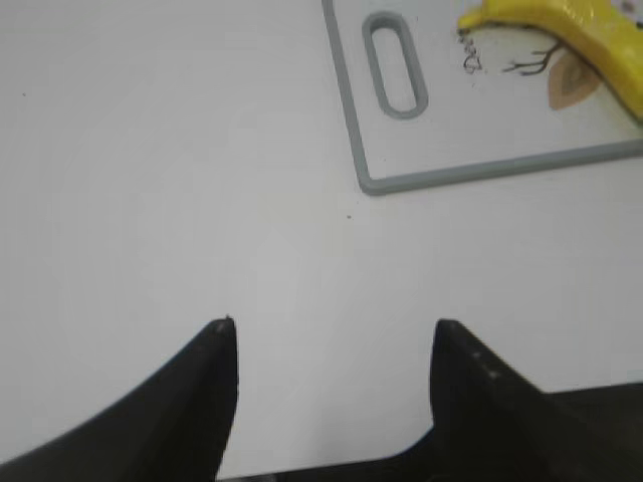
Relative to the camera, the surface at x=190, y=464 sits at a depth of 86 millimetres.
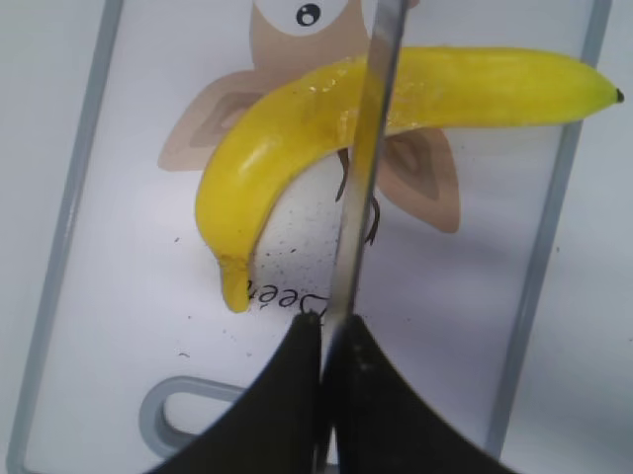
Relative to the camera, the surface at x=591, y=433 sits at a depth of 238 millimetres.
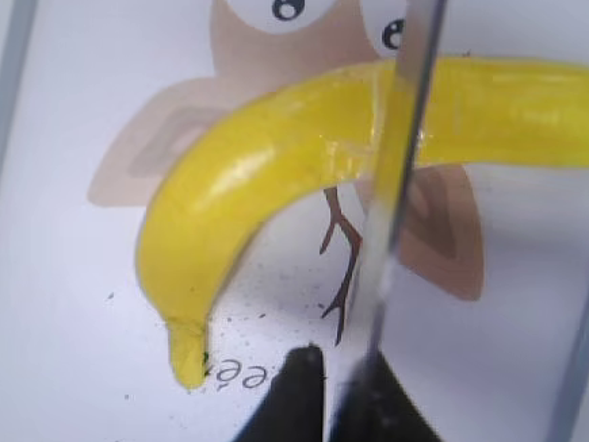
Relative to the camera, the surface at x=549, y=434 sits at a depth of 233 millimetres.
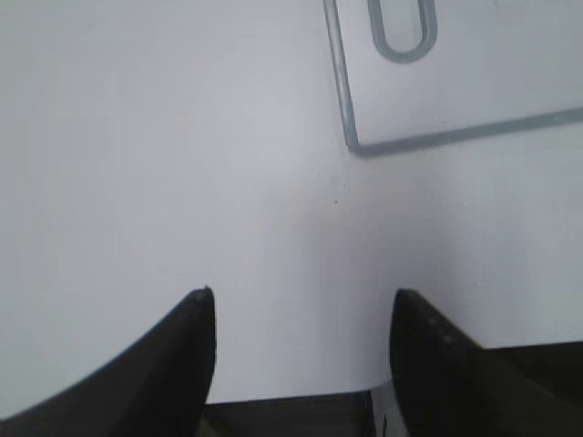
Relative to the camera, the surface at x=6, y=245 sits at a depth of 334 millimetres.
